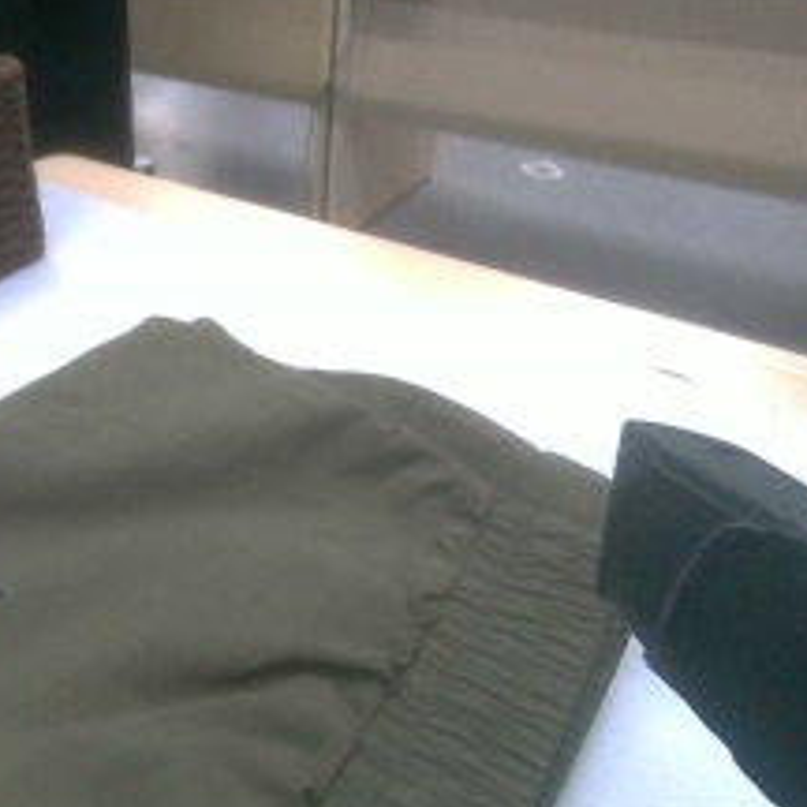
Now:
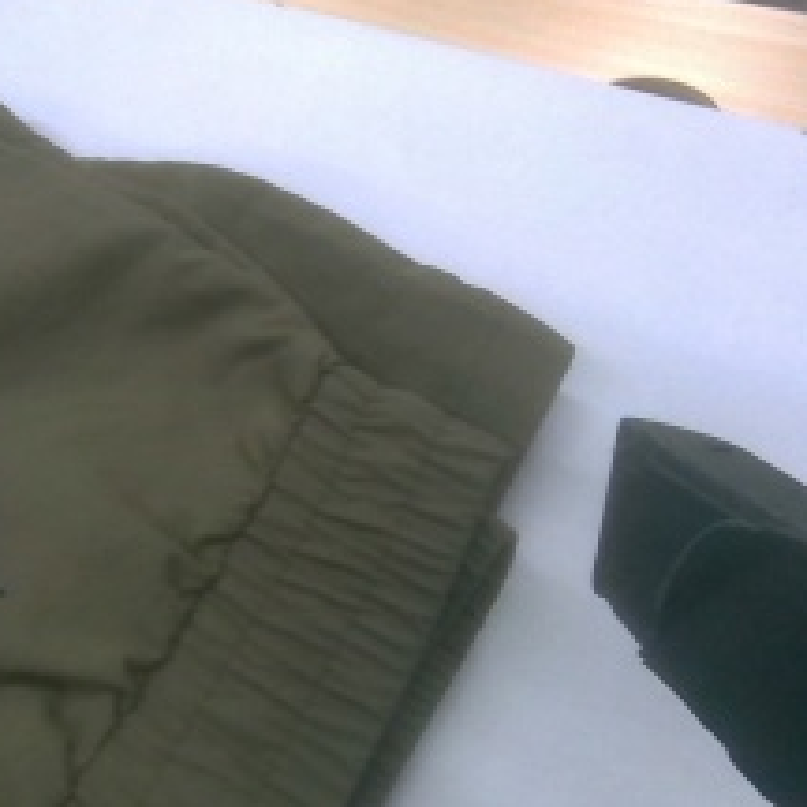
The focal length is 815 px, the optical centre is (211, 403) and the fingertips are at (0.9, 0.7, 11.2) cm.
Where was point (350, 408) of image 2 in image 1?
[517, 522]
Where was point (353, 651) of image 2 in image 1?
[540, 669]
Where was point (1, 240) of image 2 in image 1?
[248, 404]
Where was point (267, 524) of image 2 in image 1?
[467, 591]
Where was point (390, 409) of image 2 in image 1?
[545, 522]
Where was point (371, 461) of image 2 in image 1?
[537, 554]
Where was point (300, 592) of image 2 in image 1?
[497, 631]
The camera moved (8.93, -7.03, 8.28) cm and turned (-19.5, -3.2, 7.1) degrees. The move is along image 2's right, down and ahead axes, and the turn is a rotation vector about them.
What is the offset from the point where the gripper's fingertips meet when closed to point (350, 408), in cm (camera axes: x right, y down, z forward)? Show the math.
Match in image 1: (517, 522)
Lens distortion: small
Corrected for the turn = (517, 522) rotated by (19.5, 3.2, -7.1) degrees = (571, 198)
Parallax in x = 571 - 350 = 221 px
Pixels from centre = 571 - 211 = 360 px
Depth = (focal length * move right - pixels from centre * move ahead) / parallax = (815 * 8.93 - 360 * 8.28) / 221 = (7277.95 - 2980.8) / 221 = 4297.15 / 221 = 19.4 cm
Right of the camera = (x - centre x) * depth / focal length = (350 - 211) * 19.4 / 815 = 3.3 cm
Down from the camera = (y - centre y) * depth / focal length = (408 - 403) * 19.4 / 815 = 0.1 cm
From the fingertips = (right, down, depth) - fingertips = (3.3, 0.1, 19.4) - (0.9, 0.7, 11.2) = (2.4, -0.6, 8.2) cm
Between the fingers? no
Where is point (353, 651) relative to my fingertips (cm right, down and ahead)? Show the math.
Match in image 1: (540, 669)
Lens distortion: small
Corrected for the turn = (540, 669) rotated by (19.5, 3.2, -7.1) degrees = (592, 342)
Parallax in y = 342 - 651 = -309 px
Pixels from centre = 342 - 403 = -61 px
Depth = (focal length * move down - pixels from centre * move ahead) / parallax = (815 * (-7.03) - (-61) * 8.28) / (-309) = (-5729.45 - (-505.08)) / (-309) = -5224.37 / (-309) = 16.9 cm
Right of the camera = (x - centre x) * depth / focal length = (353 - 211) * 16.9 / 815 = 2.9 cm
Down from the camera = (y - centre y) * depth / focal length = (651 - 403) * 16.9 / 815 = 5.1 cm
From the fingertips = (right, down, depth) - fingertips = (2.9, 5.1, 16.9) - (0.9, 0.7, 11.2) = (2.0, 4.4, 5.7) cm
Between the fingers? no
